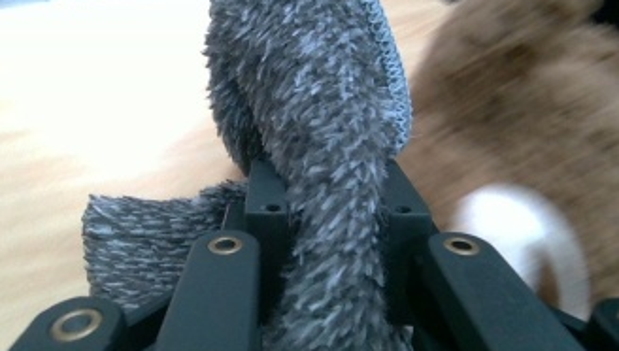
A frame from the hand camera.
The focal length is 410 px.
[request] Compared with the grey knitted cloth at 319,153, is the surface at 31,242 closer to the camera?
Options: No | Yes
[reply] No
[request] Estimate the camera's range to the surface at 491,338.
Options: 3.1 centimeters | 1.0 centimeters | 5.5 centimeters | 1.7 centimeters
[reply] 5.5 centimeters
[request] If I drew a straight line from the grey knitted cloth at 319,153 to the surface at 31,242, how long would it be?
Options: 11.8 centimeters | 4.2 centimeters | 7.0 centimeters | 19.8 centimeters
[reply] 19.8 centimeters
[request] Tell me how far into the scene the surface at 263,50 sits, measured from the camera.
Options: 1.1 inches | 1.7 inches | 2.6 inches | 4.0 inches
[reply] 4.0 inches
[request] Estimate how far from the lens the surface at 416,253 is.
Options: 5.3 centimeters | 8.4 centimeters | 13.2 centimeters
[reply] 8.4 centimeters
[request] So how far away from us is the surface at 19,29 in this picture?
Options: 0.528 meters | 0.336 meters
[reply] 0.336 meters
